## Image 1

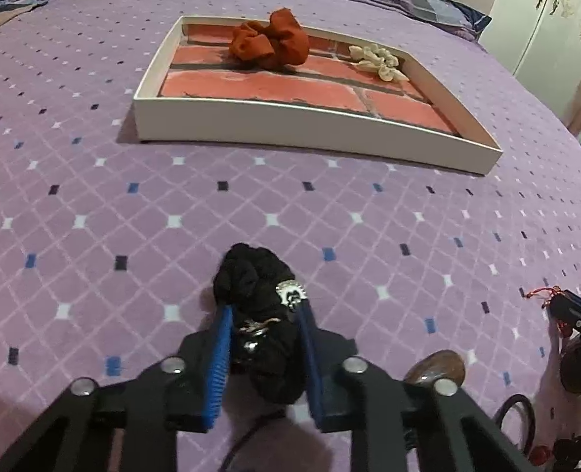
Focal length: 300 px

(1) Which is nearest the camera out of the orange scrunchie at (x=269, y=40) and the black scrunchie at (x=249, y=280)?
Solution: black scrunchie
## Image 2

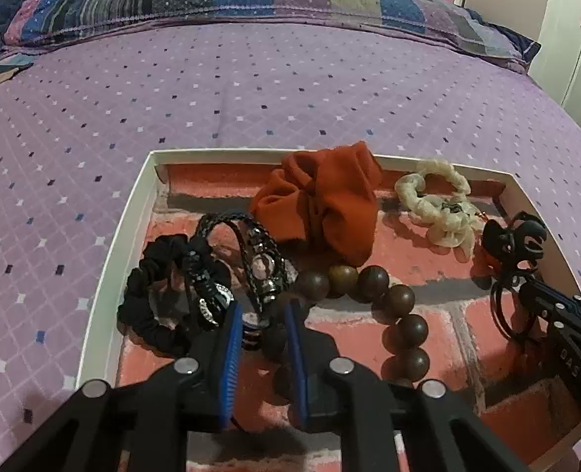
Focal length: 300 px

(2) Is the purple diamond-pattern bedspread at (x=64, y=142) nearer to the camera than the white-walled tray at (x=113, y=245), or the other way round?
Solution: white-walled tray
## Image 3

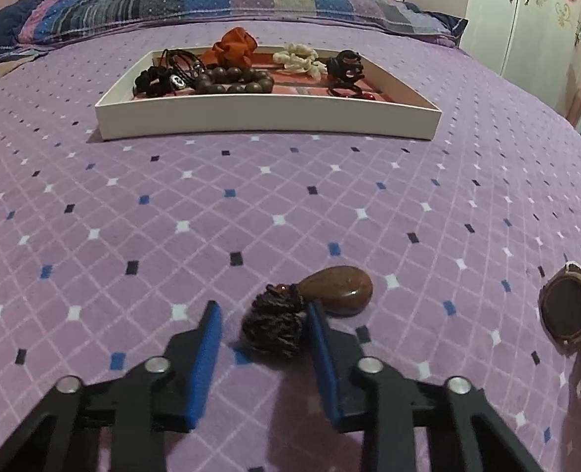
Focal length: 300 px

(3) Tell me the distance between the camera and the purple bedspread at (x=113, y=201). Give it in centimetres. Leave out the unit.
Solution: 16.9
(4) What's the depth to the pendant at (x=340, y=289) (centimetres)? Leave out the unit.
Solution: 13.5
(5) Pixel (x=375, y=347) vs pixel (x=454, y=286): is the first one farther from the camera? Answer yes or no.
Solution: no
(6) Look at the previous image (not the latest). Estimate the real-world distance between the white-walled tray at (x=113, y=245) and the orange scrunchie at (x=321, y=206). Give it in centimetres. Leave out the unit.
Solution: 11.5
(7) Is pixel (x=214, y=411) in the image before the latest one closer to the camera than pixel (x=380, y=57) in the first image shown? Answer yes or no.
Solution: yes
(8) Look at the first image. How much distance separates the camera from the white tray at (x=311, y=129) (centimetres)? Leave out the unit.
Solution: 20.4
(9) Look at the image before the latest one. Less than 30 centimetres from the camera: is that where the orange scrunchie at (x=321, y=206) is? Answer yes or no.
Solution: yes
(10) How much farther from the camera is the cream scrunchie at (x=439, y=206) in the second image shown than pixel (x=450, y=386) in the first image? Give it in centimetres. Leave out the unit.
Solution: 14.9
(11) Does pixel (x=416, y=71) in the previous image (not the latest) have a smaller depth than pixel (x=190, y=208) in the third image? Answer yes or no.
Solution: no
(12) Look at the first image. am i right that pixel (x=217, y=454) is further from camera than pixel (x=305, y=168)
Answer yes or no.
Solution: no
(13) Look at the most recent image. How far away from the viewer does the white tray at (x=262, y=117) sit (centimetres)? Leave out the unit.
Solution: 24.4
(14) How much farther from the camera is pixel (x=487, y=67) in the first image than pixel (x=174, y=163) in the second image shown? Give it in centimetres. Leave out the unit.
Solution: 53.7
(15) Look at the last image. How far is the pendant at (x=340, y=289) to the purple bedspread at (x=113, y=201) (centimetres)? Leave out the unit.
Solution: 14.6
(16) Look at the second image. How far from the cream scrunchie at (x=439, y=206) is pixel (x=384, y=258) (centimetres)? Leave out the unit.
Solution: 6.7
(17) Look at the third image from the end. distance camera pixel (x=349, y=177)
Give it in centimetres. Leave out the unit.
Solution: 20.9
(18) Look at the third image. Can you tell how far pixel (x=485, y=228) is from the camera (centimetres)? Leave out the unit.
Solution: 19.5
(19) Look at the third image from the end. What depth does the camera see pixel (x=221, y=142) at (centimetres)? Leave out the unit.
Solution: 20.1
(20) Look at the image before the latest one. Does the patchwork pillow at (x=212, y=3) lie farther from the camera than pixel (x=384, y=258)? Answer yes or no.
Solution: yes
